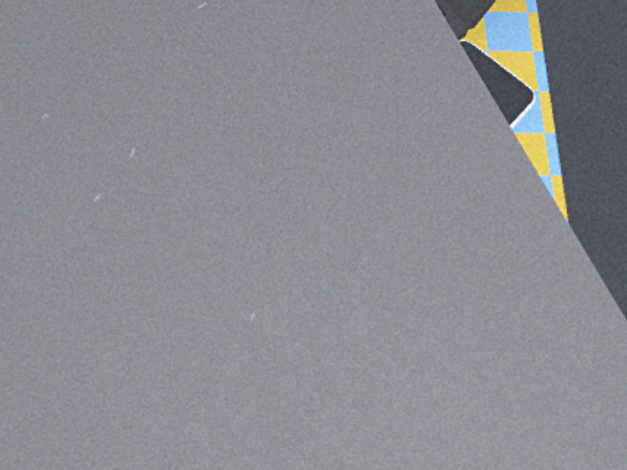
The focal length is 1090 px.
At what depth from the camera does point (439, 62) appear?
24.3cm

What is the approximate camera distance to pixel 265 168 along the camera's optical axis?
0.23 m

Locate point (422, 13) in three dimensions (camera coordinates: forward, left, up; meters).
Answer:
(0.248, -0.025, 0.050)

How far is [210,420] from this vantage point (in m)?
0.21

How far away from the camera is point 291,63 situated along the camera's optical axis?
240 millimetres

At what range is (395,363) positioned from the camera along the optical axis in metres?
0.21

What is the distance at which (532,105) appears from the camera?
80.2cm

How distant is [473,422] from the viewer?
0.21 metres

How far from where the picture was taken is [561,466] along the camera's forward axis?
208 mm

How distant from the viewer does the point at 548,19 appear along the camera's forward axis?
1.58 metres
